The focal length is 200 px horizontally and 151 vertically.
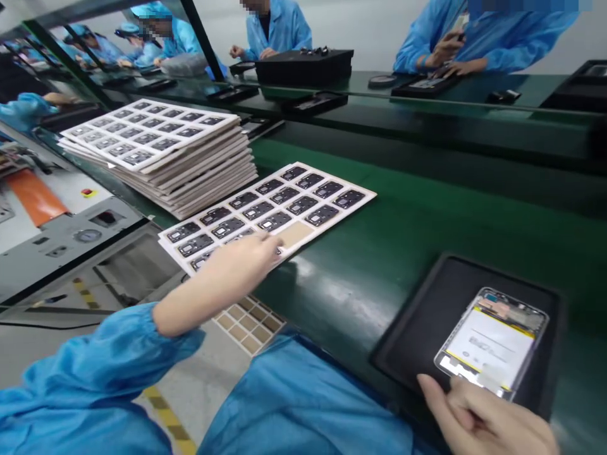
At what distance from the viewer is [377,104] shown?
0.85 m

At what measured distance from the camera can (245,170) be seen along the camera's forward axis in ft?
1.73

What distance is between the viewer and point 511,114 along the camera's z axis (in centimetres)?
69.3

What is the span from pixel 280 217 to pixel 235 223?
101 mm

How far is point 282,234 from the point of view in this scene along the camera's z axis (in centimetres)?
40.0

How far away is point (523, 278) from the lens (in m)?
0.30

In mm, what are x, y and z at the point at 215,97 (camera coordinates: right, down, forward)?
(-443, -858, 1014)

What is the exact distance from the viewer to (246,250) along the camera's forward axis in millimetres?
252

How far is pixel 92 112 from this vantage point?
2.713 feet

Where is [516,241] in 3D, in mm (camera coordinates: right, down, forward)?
(332, 31, 336)

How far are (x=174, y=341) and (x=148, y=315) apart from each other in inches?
1.79

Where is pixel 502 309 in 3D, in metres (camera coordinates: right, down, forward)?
(0.261, 0.143, 0.278)

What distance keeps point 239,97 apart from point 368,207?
1.13 meters

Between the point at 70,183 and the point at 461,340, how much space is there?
1.08 metres

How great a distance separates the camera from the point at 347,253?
371mm

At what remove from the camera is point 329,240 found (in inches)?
15.44

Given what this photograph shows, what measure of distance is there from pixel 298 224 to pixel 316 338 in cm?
25.3

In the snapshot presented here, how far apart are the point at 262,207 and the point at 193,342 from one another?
335mm
